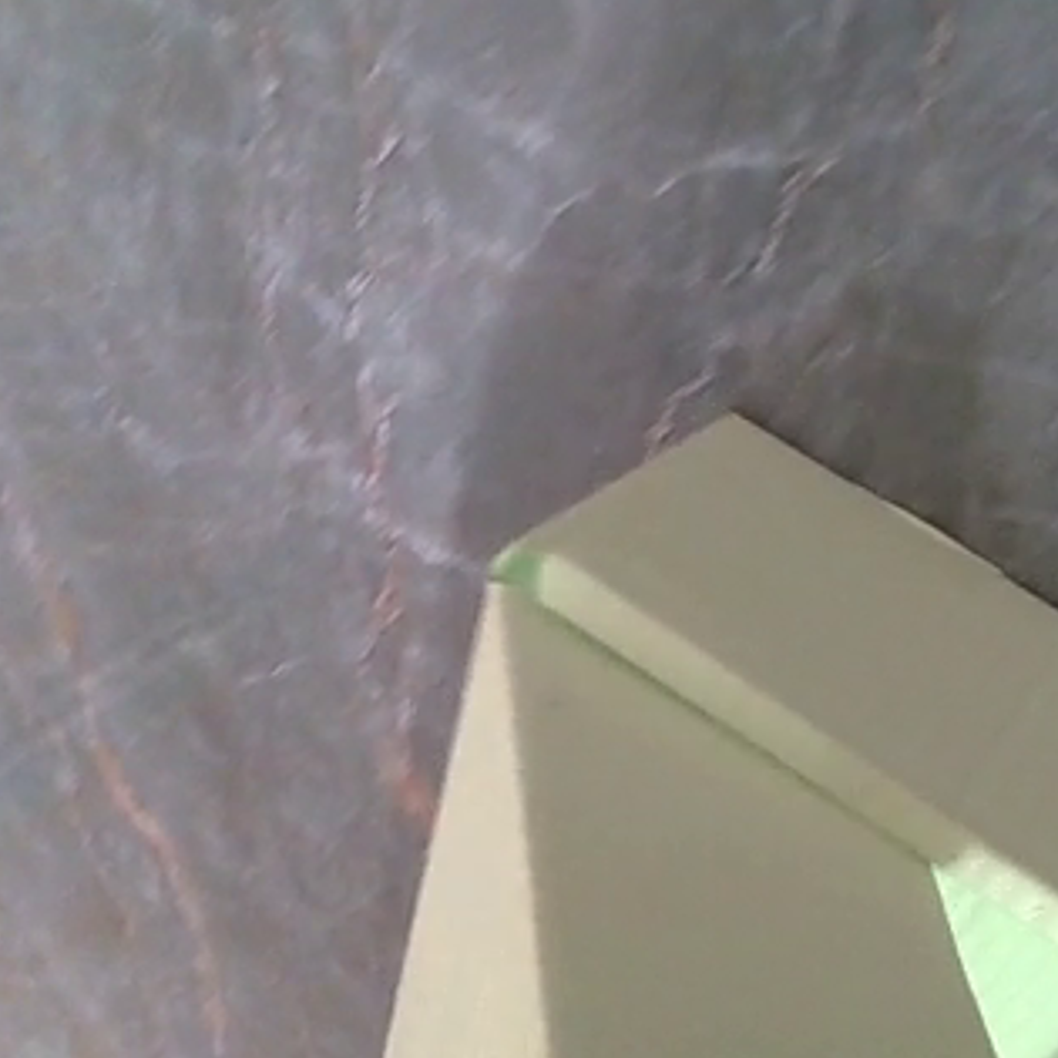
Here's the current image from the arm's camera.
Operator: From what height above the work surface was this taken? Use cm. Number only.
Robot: 12.6
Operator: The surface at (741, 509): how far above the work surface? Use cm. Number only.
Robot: 1.7
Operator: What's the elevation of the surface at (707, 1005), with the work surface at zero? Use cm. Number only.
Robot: 6.9
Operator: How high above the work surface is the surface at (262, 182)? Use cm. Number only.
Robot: 0.0
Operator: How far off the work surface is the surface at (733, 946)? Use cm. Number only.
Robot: 6.2
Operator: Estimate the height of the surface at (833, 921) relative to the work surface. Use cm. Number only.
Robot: 5.3
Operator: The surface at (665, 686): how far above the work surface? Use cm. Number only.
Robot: 4.0
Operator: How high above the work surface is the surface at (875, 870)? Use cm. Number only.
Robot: 4.5
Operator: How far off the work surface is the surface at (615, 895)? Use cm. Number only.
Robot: 6.5
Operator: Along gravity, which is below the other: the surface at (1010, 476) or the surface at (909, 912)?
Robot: surface at (1010, 476)
